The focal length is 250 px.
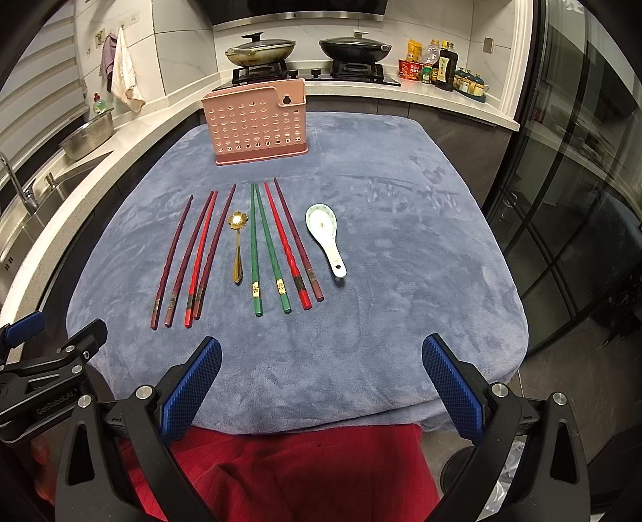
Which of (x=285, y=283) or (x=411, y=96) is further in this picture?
(x=411, y=96)

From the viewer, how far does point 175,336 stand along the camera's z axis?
23.3 centimetres

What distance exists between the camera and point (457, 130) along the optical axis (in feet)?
2.56

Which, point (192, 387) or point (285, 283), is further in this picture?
point (285, 283)

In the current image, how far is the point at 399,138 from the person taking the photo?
507 millimetres

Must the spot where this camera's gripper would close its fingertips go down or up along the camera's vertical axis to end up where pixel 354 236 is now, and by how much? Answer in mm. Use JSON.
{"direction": "up", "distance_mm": 79}

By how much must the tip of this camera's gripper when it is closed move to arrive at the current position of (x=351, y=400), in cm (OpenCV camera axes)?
(2.5, 8.0, 7.1)

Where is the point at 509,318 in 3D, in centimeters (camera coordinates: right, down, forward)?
(22.6, 5.9, 23.5)

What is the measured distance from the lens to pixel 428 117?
2.481 feet

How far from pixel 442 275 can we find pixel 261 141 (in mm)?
378

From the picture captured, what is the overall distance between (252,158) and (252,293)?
300 millimetres

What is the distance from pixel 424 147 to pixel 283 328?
1.622ft

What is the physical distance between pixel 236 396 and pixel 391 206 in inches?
12.38

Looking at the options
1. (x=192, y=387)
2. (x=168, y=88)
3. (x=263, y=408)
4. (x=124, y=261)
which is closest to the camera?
(x=192, y=387)

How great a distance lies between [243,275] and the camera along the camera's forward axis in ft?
0.91

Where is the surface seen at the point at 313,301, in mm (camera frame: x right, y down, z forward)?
(-9, 33, 259)

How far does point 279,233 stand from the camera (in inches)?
12.53

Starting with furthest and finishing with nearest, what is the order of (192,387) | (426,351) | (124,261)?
(124,261) → (426,351) → (192,387)

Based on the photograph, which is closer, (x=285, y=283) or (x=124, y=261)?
(x=285, y=283)

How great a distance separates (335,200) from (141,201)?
0.38 meters

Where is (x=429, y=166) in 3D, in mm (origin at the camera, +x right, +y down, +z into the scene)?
(210, -205, 430)

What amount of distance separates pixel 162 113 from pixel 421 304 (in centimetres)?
100.3

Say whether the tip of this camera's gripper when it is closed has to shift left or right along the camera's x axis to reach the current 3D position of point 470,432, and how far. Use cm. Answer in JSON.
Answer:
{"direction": "right", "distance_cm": 4.7}

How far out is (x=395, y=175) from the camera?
40.3 cm

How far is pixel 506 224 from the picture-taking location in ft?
3.48

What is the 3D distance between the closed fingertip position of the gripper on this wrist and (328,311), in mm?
122

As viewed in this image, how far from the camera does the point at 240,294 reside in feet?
0.87
